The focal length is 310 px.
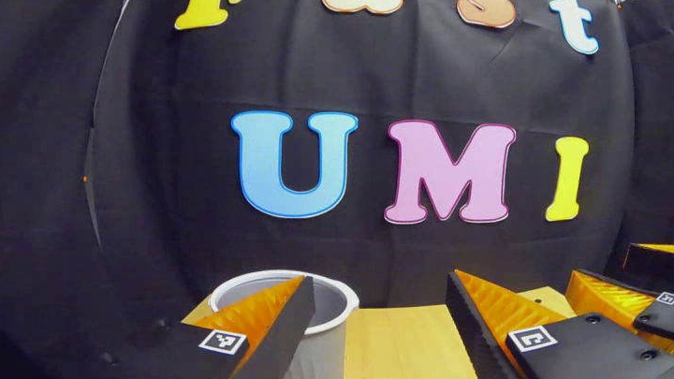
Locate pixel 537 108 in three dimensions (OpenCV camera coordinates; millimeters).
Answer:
(568, -249, 681)

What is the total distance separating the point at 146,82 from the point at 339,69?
60.5 cm

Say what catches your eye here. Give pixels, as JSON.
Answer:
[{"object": "desktop", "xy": [390, 356]}]

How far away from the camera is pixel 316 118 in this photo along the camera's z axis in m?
0.726

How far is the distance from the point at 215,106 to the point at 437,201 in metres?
0.657

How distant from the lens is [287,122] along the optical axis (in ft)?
2.398

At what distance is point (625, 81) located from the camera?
0.602 m

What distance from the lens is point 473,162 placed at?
28.21 inches

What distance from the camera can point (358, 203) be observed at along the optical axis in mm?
756

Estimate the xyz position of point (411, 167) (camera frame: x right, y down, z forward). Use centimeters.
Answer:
(18.6, -5.9, 73.0)

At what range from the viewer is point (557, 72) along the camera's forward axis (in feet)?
2.153

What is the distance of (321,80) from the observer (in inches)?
27.89

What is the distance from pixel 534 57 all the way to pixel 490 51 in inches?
6.10

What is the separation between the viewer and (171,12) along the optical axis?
0.694m

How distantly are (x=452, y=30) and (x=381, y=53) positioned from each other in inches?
8.66
